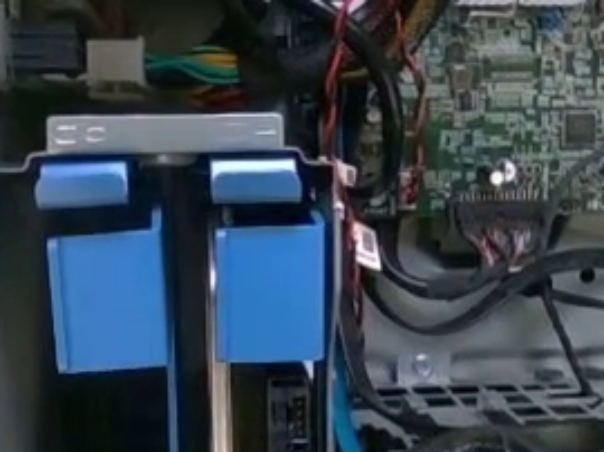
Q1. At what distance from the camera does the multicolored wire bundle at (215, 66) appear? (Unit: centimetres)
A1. Its depth is about 23.8 cm.

